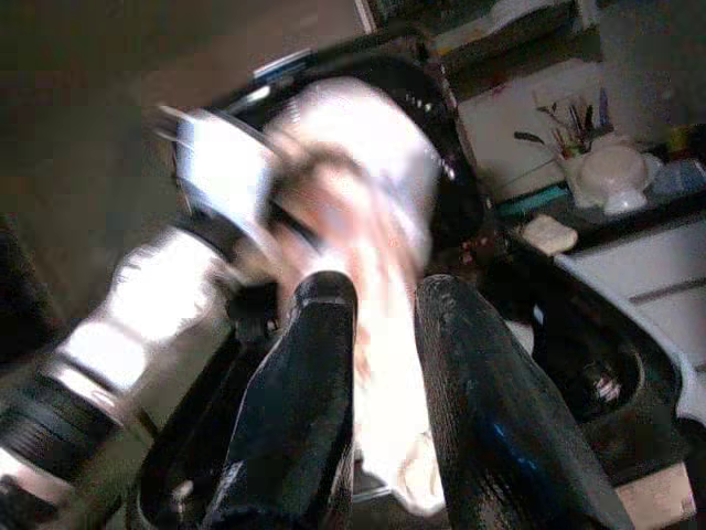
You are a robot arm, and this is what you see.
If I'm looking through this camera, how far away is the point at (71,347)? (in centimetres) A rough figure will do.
25 cm
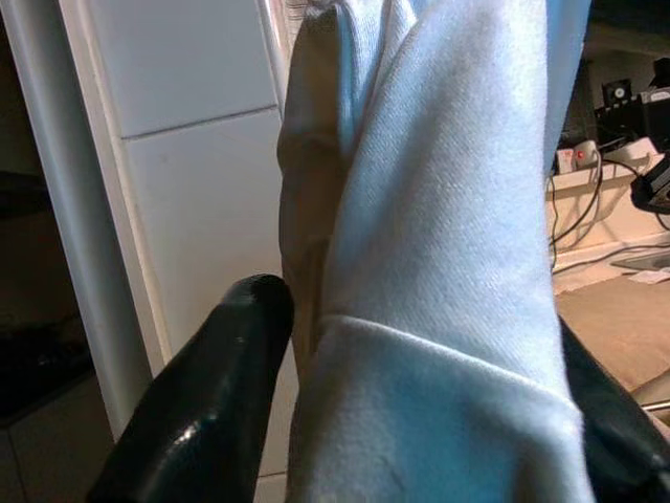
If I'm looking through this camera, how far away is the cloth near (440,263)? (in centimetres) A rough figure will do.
6 cm
